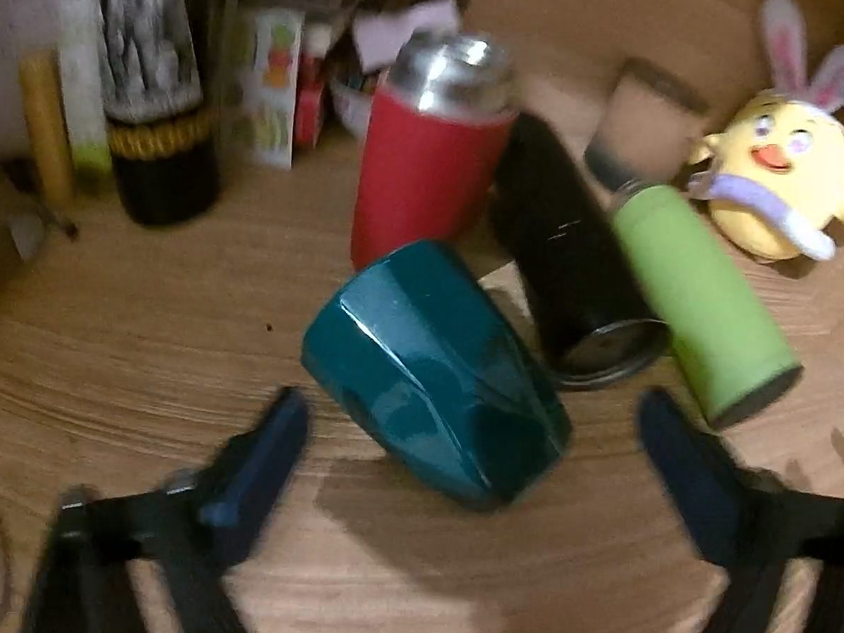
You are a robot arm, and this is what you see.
Suppose the image were accidentally flipped horizontally. Would the yellow chick plush then show up to the left or right of the glossy dark teal faceted cup?
Answer:
Left.
In image coordinates where x increases rightward, what sign, positive or negative, does the horizontal displacement from the glossy dark teal faceted cup to the yellow chick plush have?
Answer:
Positive.
Scanning the photo from top to bottom, do you reach the yellow chick plush before the glossy dark teal faceted cup?
Answer:
Yes.
In top-left-origin pixel coordinates, would checking whether the y of the glossy dark teal faceted cup exceeds the y of the yellow chick plush return true?
Answer:
Yes.
